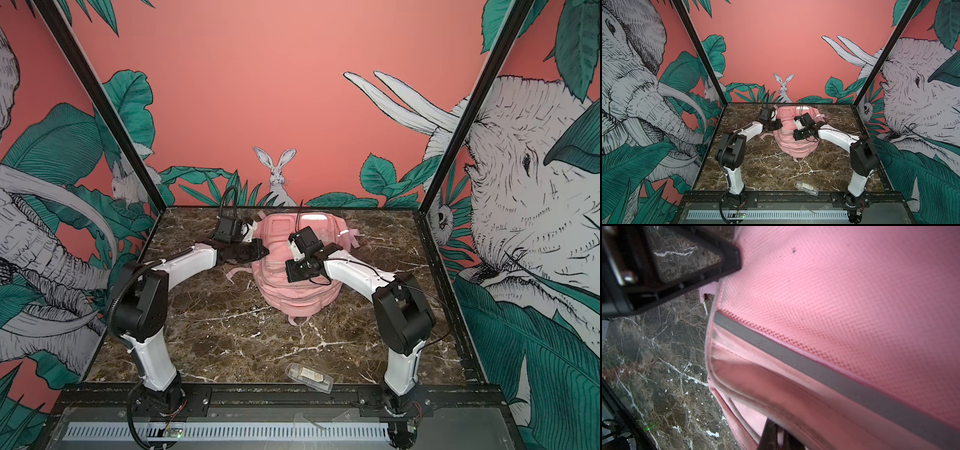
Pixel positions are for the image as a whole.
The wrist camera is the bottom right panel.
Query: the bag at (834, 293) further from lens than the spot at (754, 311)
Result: no
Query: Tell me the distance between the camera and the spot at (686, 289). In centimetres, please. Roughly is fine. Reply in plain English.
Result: It's roughly 8 centimeters from the lens.
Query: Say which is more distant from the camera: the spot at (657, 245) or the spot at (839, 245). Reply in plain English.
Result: The spot at (657, 245) sits farther back.
